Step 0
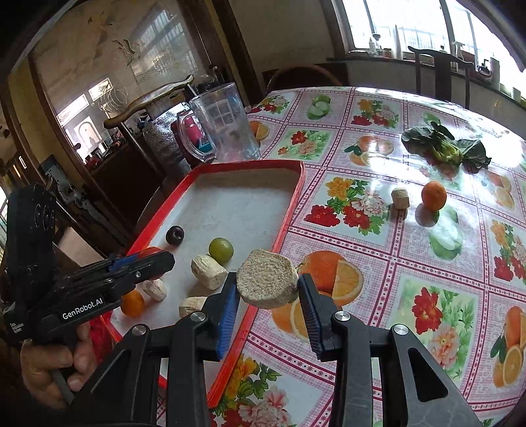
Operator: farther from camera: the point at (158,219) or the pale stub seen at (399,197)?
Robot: the point at (158,219)
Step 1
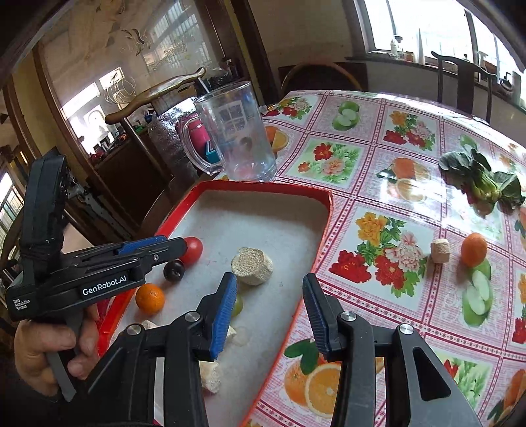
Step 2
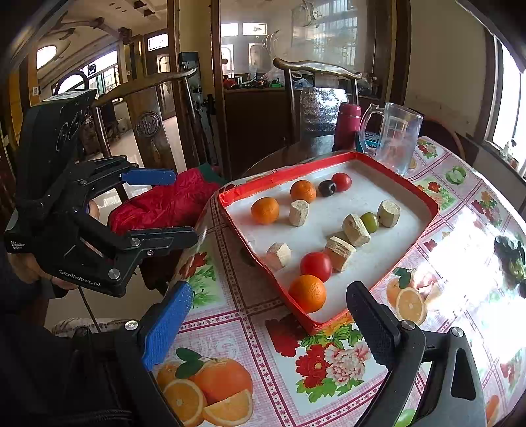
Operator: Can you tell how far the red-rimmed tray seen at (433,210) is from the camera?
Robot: ~256 mm
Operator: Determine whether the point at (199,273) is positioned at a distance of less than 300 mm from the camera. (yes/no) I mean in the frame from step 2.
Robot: yes
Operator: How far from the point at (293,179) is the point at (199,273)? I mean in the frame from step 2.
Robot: ~206 mm
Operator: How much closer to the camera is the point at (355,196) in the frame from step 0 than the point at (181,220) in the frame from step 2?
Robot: 367 mm
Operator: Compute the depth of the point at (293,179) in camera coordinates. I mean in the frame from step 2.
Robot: ~323 mm
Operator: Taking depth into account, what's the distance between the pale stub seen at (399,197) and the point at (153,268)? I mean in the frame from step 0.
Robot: ~258 mm
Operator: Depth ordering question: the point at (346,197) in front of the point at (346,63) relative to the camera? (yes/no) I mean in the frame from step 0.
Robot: yes
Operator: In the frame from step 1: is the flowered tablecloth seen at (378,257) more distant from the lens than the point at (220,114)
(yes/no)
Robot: no
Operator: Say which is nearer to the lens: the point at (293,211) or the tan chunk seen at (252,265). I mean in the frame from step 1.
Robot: the tan chunk seen at (252,265)
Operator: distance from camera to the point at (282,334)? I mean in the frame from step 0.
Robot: ~158 mm
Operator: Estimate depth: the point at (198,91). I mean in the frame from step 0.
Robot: ~1167 mm
